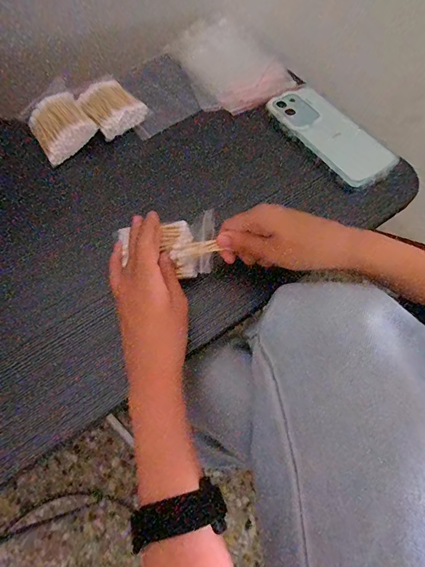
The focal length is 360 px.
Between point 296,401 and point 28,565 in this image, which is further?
point 28,565

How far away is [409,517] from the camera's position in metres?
0.229

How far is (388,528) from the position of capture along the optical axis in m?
0.230

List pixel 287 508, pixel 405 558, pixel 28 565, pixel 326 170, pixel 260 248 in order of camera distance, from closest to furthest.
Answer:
1. pixel 405 558
2. pixel 287 508
3. pixel 260 248
4. pixel 326 170
5. pixel 28 565

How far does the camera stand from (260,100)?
45.7cm

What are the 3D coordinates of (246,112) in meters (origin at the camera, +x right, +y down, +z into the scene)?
(0.043, -0.213, 0.449)

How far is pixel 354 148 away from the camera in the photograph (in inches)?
16.35

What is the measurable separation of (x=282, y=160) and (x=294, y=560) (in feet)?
1.293

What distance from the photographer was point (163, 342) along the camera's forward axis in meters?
0.288

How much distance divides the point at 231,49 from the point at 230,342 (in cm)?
39.0

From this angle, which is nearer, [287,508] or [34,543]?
[287,508]

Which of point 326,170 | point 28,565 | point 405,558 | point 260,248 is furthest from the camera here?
point 28,565

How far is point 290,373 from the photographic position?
270 mm

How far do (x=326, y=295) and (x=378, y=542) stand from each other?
165mm

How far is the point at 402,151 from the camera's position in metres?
0.630

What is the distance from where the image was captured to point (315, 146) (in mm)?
424

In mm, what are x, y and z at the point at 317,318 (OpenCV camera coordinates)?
(79, 26, 269)

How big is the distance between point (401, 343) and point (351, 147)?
0.252m

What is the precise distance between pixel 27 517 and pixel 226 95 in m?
0.800

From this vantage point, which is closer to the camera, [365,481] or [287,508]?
[365,481]

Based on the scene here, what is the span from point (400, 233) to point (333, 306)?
569 mm

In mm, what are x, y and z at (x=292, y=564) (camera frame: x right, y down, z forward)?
(57, 200, 256)

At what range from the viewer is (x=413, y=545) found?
0.744 ft
